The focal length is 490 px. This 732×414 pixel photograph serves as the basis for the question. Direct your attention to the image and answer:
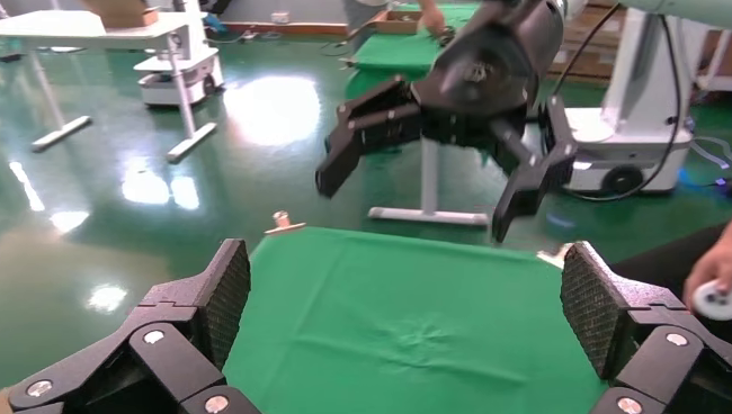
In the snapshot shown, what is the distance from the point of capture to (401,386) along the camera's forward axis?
650 mm

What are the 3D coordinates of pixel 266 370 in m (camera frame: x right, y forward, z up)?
(-0.139, 0.676, -0.229)

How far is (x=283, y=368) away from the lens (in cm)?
67.8

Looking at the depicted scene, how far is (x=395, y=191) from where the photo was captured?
8.658 ft

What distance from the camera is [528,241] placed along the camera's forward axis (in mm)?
2156

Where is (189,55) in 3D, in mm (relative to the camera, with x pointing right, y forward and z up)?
(-1375, 3907, 1181)

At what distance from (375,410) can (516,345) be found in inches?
8.97

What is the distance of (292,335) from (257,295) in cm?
11.0

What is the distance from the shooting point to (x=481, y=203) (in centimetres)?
245.5

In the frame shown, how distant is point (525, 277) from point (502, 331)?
0.136 m

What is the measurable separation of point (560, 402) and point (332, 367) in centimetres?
30.6

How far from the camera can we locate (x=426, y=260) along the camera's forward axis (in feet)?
2.859

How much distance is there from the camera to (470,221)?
227.6cm

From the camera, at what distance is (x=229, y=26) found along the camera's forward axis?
18.425 ft

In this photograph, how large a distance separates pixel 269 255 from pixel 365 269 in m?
0.177

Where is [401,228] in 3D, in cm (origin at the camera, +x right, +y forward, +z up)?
(16.8, 231.3, -10.6)

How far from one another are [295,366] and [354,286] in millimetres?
181

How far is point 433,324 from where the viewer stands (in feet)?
2.432
